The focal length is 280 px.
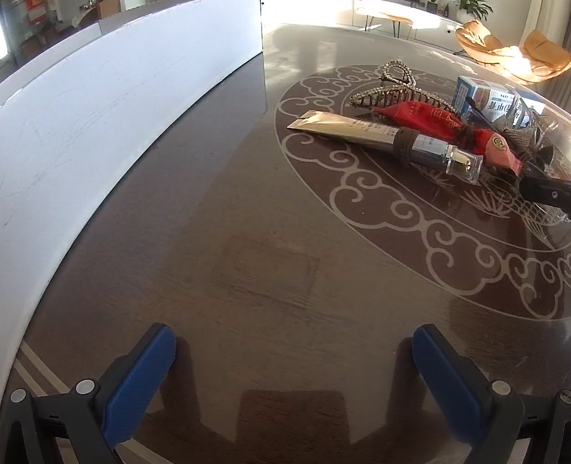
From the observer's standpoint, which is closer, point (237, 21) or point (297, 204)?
point (297, 204)

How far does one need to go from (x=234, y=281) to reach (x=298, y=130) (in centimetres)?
12.1

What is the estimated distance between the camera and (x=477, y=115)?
0.619 feet

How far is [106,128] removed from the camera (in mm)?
140

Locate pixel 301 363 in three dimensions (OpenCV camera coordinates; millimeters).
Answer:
(6, 51, 100)

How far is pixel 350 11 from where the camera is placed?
6.353 feet

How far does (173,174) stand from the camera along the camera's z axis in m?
0.168

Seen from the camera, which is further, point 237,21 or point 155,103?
point 237,21

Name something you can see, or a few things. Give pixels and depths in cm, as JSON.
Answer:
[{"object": "white board", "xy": [70, 134], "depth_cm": 11.4}, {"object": "table", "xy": [253, 221], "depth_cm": 14.2}]

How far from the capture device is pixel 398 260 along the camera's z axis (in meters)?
0.126

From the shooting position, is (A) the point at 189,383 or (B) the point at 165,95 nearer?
(A) the point at 189,383

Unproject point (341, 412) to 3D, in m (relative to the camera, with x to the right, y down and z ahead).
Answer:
(0.021, 0.067, 0.088)

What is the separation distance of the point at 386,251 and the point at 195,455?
12.4 centimetres

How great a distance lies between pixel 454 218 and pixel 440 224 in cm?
1.3

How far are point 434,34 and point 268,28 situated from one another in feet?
7.914

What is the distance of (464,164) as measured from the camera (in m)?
0.139

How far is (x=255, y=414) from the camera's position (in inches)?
3.48

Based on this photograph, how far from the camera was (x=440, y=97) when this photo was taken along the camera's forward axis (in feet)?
0.793
